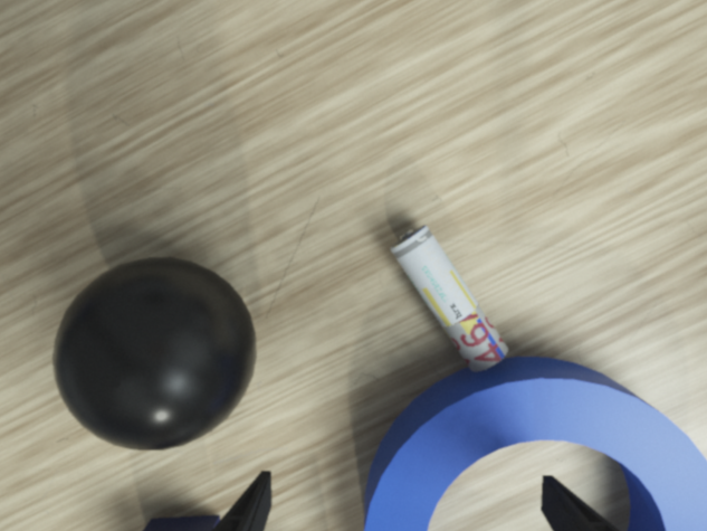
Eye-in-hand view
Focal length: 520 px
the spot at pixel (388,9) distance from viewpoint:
17 centimeters.
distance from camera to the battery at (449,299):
17 centimeters.
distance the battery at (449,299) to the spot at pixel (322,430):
7 centimeters.
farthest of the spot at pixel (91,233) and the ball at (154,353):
The spot at pixel (91,233).
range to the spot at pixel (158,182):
18 centimeters.
